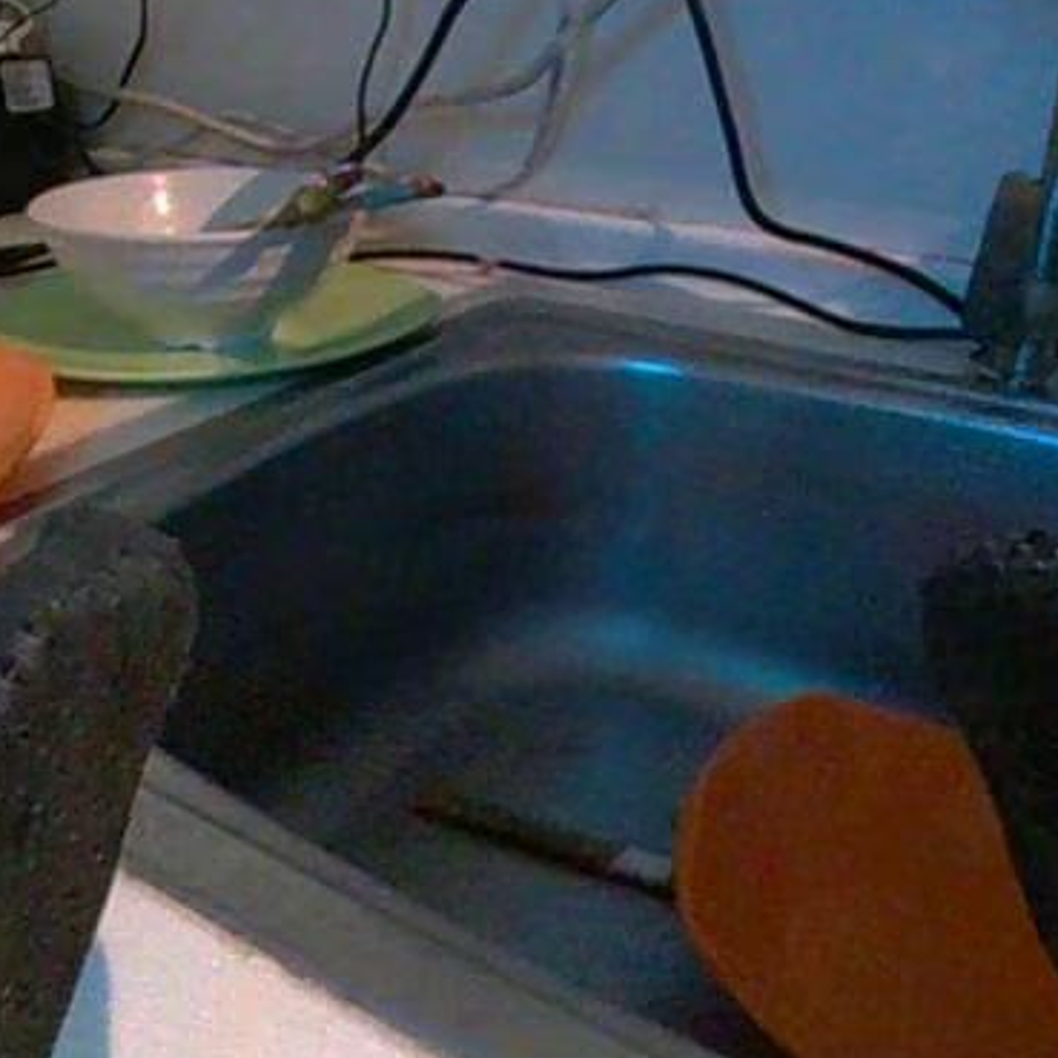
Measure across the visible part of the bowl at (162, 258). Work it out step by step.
Physical span ≈ 12.7 cm
Edge pixels: (55, 258), (336, 258)
Span in the image = 336 − 55 = 281 px
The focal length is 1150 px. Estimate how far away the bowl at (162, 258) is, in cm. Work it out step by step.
Depth = focal length × physical span ÷ span in the image = 1150 × 12.7 ÷ 281 = 52.0 cm
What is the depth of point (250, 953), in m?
0.223
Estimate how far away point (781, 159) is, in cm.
58.8
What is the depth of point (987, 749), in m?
0.093
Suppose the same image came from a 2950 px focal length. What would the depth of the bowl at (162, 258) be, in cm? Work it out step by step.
Depth = focal length × physical span ÷ span in the image = 2950 × 12.7 ÷ 281 = 133.3 cm
